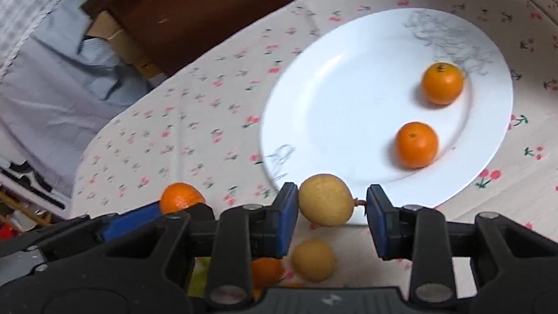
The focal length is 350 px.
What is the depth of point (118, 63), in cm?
62.2
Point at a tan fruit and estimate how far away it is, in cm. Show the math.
Pixel: (325, 201)
Edges: (326, 174), (326, 225)
Size in pixels = 225 − 174 = 51 px
True size ≈ 2.3 cm
Distance from the camera = focal length × true size / size in pixels = 350 × 2.3 / 51 = 15.8 cm
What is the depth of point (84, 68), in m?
0.57
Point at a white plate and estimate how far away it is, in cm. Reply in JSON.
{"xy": [336, 110], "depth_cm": 29.1}
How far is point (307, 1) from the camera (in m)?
0.41
